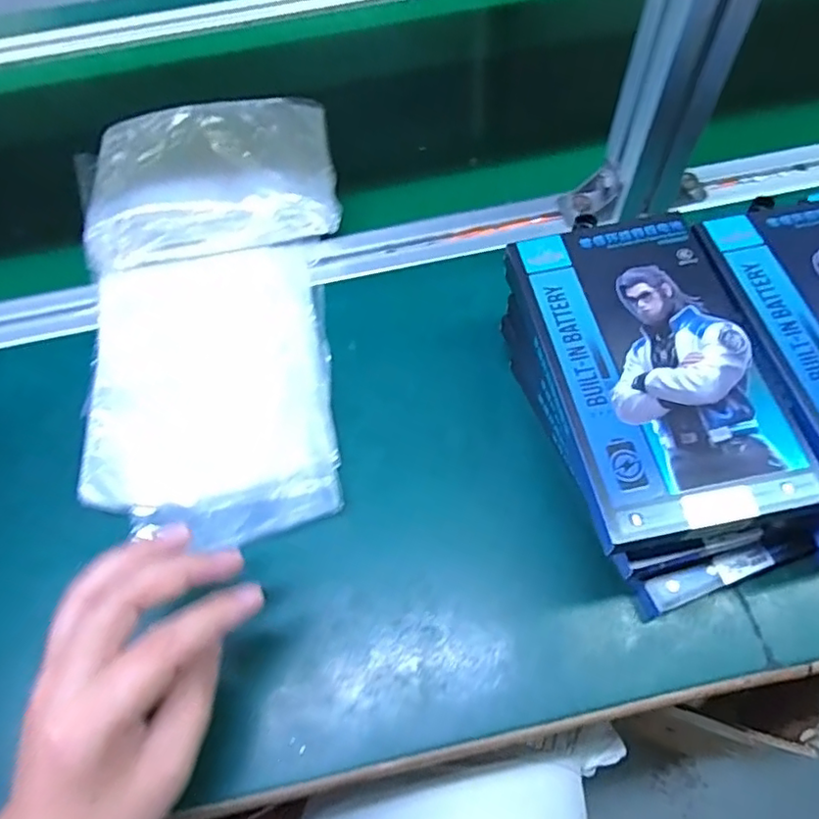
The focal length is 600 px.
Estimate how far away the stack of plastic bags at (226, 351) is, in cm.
39.9
